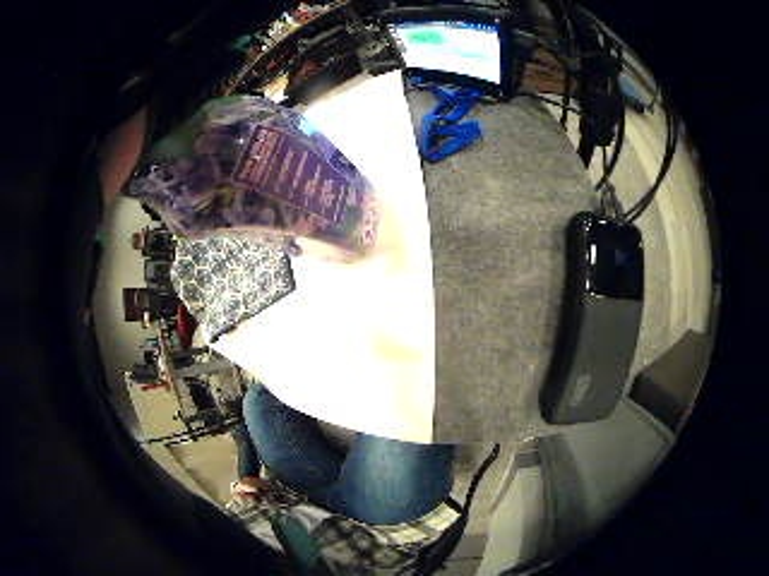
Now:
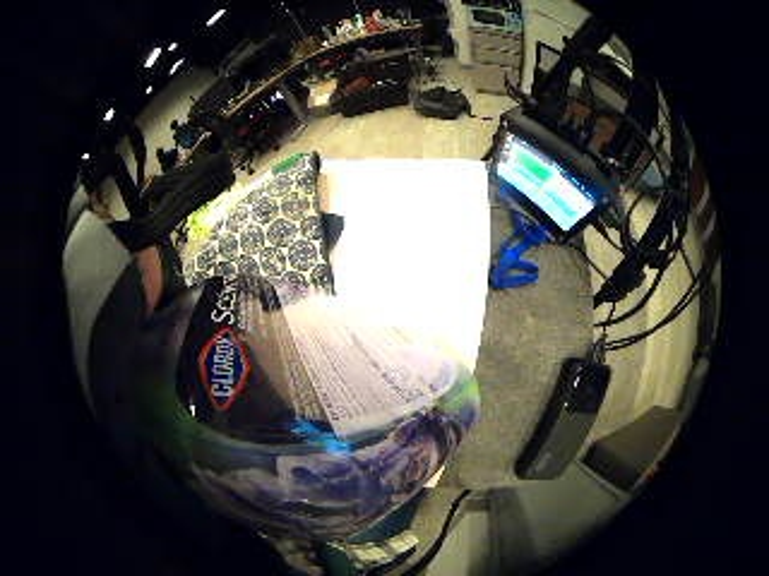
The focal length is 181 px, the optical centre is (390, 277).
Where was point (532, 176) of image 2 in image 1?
[430, 46]
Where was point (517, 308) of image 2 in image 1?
[469, 174]
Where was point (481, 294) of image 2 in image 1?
[415, 169]
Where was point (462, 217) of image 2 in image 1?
[381, 113]
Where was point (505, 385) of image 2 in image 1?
[485, 273]
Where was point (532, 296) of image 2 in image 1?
[485, 157]
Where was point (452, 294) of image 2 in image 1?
[384, 182]
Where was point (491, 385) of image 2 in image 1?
[463, 277]
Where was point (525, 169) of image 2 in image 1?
[421, 44]
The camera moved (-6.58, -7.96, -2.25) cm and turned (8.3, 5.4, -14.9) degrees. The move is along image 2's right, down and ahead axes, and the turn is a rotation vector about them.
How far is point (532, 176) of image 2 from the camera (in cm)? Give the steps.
Same point in image 1: (430, 46)
Lens distortion: too large to triangulate
Estimated depth ≈ 13.9 cm
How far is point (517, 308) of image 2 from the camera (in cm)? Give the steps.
Same point in image 1: (469, 174)
Lens distortion: too large to triangulate
Estimated depth ≈ 16.4 cm
